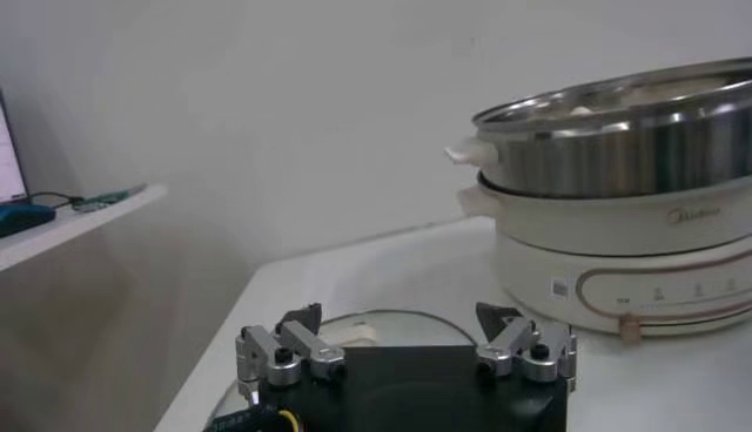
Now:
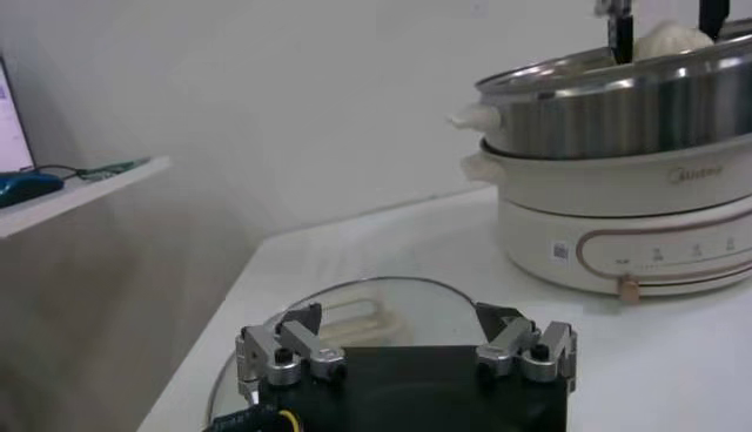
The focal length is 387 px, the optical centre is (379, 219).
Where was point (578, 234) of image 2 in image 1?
[578, 271]
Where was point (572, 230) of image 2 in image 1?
[572, 268]
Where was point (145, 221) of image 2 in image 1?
[138, 248]
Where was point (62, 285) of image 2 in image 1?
[51, 314]
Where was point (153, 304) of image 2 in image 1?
[144, 333]
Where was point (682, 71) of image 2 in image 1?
[676, 116]
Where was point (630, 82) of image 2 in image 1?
[626, 125]
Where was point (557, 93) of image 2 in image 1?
[554, 133]
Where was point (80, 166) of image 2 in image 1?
[73, 193]
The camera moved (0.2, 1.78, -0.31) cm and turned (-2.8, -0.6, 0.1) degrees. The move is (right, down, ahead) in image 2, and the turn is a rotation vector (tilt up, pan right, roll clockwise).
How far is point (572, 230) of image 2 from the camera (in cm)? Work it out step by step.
In image 1: (572, 268)
Lens distortion: small
Corrected for the turn = (572, 268) rotated by (2.8, 0.6, -0.1) degrees = (576, 249)
Parallax in y = 249 - 230 = 19 px
Pixels from centre = 249 - 219 = 30 px
Depth = (focal length * move down - pixels from centre * move ahead) / parallax = (387 * 1.78 - 30 * (-0.31)) / 19 = (688.86 - (-9.3)) / 19 = 698.16 / 19 = 36.7 cm
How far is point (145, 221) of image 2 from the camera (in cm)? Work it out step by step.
In image 1: (138, 248)
Lens distortion: small
Corrected for the turn = (138, 248) rotated by (2.8, 0.6, -0.1) degrees = (144, 229)
Parallax in y = 229 - 221 = 8 px, too small to triangulate
Depth by eye ~ 79.5 cm
